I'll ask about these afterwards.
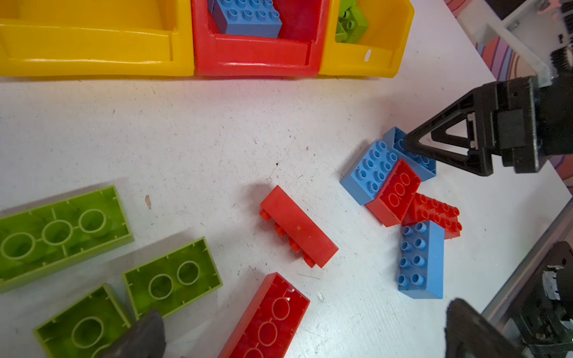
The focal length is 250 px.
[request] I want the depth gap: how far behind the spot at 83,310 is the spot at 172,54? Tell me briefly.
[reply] 55 mm more distance.
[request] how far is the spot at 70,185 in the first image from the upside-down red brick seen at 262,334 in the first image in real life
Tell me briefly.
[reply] 154 mm or so.
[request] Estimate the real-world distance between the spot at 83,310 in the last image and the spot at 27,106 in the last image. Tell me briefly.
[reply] About 135 mm apart.
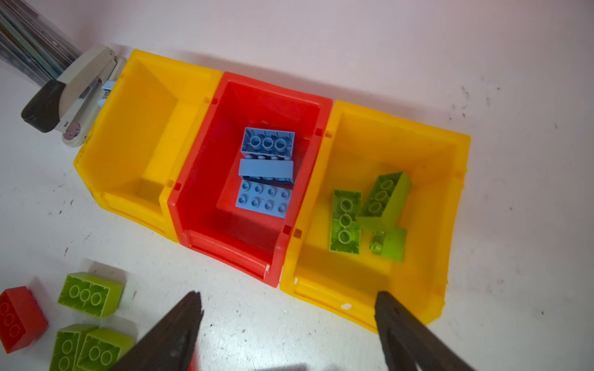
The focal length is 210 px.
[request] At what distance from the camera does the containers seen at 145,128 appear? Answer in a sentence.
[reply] It's about 276 mm away.
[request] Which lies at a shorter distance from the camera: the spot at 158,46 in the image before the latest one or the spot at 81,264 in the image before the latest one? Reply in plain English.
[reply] The spot at 81,264 in the image before the latest one, by the look of it.
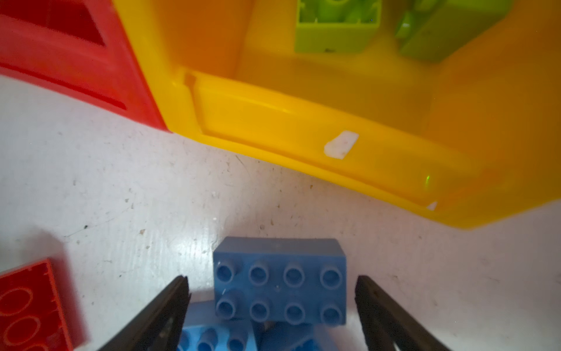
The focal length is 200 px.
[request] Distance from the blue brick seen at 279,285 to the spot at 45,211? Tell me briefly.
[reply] 160 mm or so.
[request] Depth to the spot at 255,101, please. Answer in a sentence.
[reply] It's roughly 61 mm from the lens.
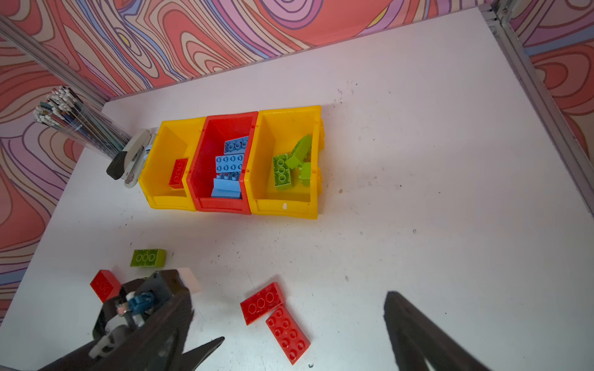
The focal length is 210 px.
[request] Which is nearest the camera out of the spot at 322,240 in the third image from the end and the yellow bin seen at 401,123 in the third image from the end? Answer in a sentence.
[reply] That would be the yellow bin seen at 401,123 in the third image from the end.
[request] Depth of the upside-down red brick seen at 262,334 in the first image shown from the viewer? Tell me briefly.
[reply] Somewhere near 160 mm.
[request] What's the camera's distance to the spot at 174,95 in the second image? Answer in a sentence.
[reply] The spot at 174,95 in the second image sits about 297 mm away.
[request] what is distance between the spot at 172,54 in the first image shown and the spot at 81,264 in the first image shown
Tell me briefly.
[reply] Roughly 144 mm.
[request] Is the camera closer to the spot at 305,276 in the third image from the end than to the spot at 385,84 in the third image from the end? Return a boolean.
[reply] true
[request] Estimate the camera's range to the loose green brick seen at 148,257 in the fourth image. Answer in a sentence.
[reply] I'd say 416 mm.
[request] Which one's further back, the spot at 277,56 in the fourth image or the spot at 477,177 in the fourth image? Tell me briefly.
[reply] Probably the spot at 277,56 in the fourth image.
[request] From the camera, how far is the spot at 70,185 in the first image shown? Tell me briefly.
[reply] Estimated at 164 mm.
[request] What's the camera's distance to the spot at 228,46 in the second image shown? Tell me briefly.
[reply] Roughly 329 mm.
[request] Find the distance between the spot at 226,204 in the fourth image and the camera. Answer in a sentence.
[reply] It's roughly 387 mm from the lens.
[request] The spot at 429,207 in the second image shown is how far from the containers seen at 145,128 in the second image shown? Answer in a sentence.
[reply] I'd say 342 mm.
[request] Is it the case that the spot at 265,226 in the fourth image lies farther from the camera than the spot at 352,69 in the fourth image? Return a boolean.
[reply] false
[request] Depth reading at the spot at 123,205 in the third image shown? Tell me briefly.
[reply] Depth: 123 mm.
